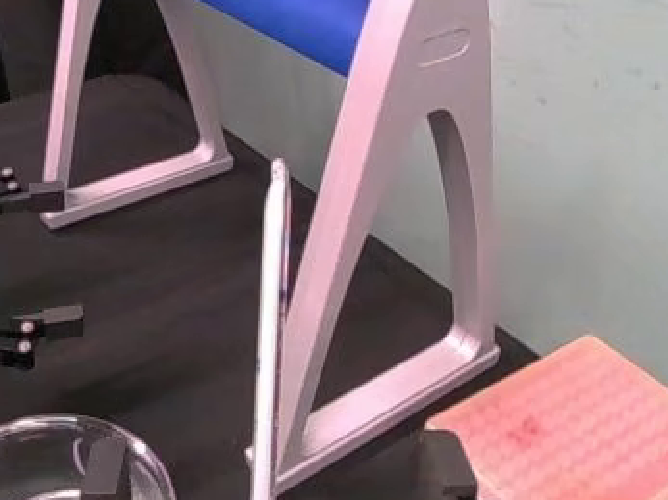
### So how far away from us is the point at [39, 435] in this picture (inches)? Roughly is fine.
Approximately 11 inches.

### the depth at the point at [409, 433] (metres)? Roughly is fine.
The point at [409, 433] sits about 0.43 metres away.

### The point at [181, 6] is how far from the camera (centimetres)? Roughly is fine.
54 centimetres.

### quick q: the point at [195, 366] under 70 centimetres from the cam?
yes

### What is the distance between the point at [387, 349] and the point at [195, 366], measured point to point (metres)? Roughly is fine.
My estimate is 0.12 metres.

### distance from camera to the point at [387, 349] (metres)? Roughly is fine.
Close to 0.49 metres.

